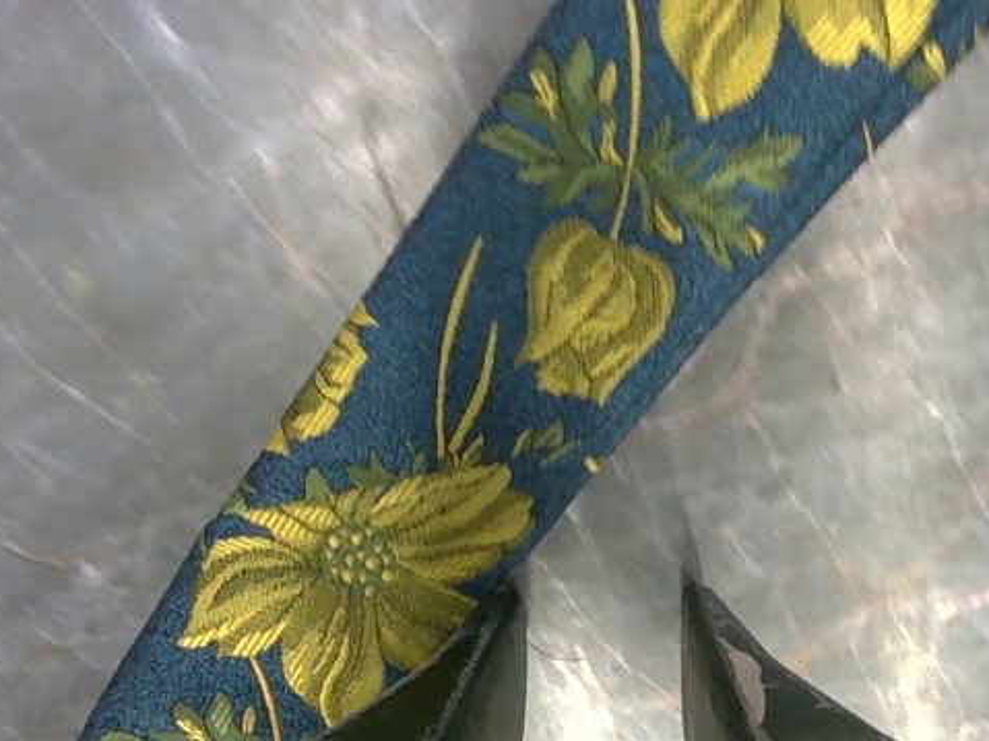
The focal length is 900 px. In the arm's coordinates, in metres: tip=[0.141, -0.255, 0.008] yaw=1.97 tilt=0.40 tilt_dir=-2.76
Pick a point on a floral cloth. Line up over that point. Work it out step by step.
Floral cloth: at (684, 118)
Where the gripper would land: (598, 603)
Gap right in the image ≈ 0.012 m
Gap up in the image ≈ 0.076 m
Image right, in the arm's axes = (cos(yaw), sin(yaw)) = (cos(1.97), sin(1.97)) = (-0.389, 0.921)
Image up, in the arm's axes = (-sin(yaw), cos(yaw)) = (-0.921, -0.389)
Move = gap right · image right + gap up · image up = 0.012 · (-0.389, 0.921) + 0.076 · (-0.921, -0.389) = (-0.075, -0.019) m
Goal = tip + move = (0.141, -0.255) + (-0.075, -0.019) = (0.066, -0.274) m
Distance to move = √((-0.075)² + (-0.019)²) = 0.077 m
Lined up already (within 0.02 m)? 0.077 ≥ 0.02, so no
